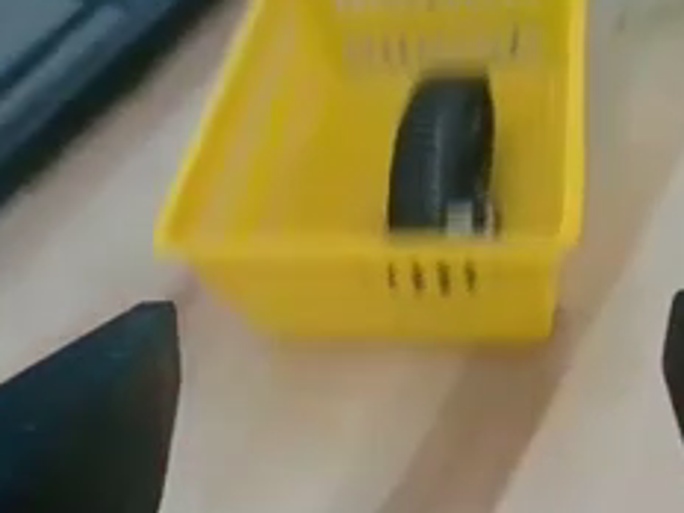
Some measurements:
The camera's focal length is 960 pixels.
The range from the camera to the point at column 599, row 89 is 34 cm.
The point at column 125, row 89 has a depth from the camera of 41 cm.
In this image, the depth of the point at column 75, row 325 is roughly 33 cm.
